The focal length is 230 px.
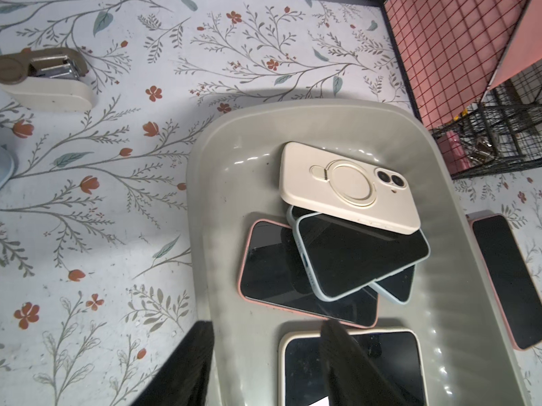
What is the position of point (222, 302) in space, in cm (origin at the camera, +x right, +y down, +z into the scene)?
(-4.5, 8.5, 20.7)

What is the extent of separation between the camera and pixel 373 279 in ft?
0.71

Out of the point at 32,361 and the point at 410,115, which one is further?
the point at 410,115

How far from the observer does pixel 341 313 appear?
227mm

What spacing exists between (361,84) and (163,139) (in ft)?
0.89

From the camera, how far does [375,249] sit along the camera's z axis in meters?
0.23

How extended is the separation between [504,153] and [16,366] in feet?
2.04

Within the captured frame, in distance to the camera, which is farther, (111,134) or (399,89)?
(399,89)

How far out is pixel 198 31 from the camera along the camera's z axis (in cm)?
27.1

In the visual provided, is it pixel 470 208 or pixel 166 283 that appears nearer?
pixel 166 283

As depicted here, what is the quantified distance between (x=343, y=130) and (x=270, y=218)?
0.13m

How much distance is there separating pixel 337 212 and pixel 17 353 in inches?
10.98

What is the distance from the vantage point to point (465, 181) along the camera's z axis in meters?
0.34

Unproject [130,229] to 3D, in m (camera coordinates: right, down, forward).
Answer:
(-0.129, 0.023, 0.204)

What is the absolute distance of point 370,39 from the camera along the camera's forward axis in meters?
0.35

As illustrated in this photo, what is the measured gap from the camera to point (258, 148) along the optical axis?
24.8cm

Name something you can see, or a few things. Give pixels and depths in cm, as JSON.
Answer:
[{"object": "cream phone", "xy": [349, 188], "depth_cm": 23.8}]

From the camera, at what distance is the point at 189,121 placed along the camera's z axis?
0.794 feet
